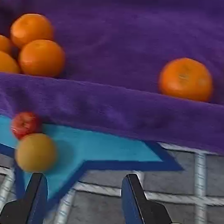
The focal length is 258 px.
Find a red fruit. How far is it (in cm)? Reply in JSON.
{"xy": [25, 125], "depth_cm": 17.7}
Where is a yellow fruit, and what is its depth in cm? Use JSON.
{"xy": [36, 152], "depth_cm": 15.9}
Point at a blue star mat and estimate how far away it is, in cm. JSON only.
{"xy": [100, 153], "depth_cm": 17.7}
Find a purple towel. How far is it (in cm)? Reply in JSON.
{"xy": [137, 24], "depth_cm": 27.8}
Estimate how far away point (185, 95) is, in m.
0.172
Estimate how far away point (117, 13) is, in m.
0.297
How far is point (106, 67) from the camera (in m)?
0.229
